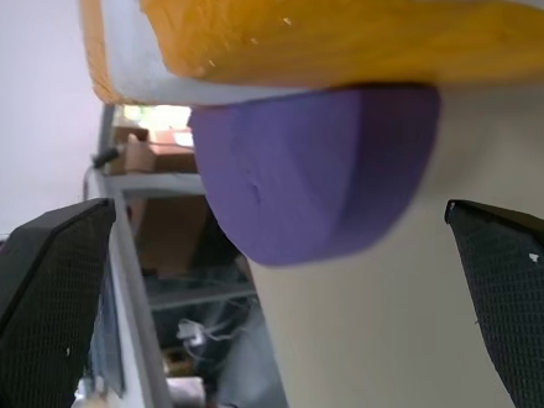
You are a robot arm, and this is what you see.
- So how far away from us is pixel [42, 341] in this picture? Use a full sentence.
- The camera is separated from pixel [42, 341] by 2.6 inches.
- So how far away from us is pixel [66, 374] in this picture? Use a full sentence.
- The camera is separated from pixel [66, 374] by 2.9 inches.
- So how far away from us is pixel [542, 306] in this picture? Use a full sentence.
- The camera is separated from pixel [542, 306] by 3.0 inches.
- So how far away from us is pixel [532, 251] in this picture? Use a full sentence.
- The camera is separated from pixel [532, 251] by 3.1 inches.
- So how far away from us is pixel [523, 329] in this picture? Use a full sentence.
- The camera is separated from pixel [523, 329] by 3.2 inches.
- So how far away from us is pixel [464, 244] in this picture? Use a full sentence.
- The camera is separated from pixel [464, 244] by 4.0 inches.
